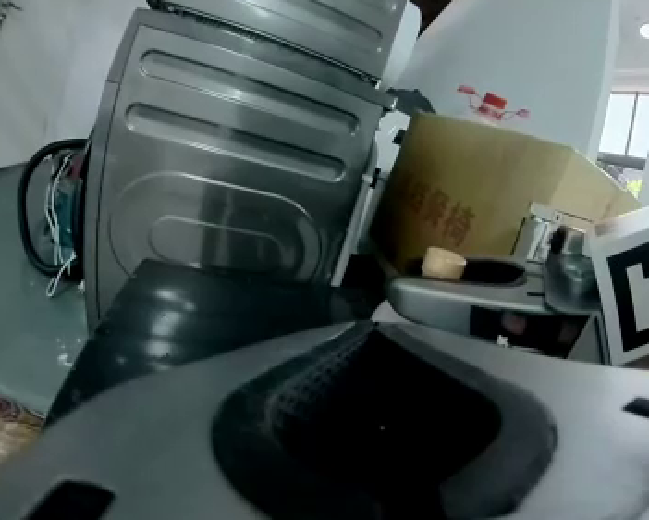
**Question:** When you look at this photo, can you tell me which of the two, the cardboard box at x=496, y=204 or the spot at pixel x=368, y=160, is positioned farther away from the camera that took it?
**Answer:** spot at pixel x=368, y=160

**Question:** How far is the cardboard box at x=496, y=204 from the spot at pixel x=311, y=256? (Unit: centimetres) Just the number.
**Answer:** 39

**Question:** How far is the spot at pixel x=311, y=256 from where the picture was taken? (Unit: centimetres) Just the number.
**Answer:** 60

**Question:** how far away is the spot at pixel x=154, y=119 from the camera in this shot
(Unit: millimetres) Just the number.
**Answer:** 408

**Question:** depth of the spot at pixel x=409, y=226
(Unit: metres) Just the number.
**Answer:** 0.73

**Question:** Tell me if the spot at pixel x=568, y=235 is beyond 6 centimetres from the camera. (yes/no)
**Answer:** yes

